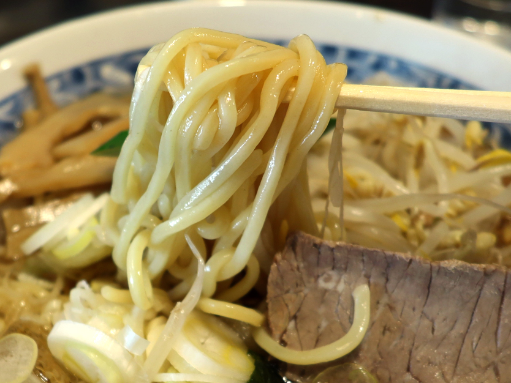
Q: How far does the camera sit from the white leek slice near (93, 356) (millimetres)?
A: 152 millimeters.
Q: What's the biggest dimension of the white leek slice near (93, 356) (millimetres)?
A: 22 millimeters.
